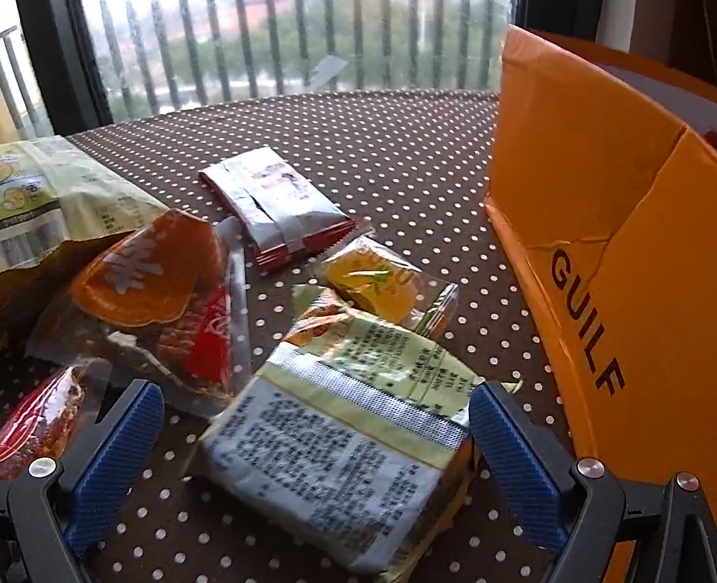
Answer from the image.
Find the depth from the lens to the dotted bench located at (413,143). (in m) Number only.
0.294
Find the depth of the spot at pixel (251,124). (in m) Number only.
0.322
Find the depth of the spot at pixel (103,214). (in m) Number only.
0.172
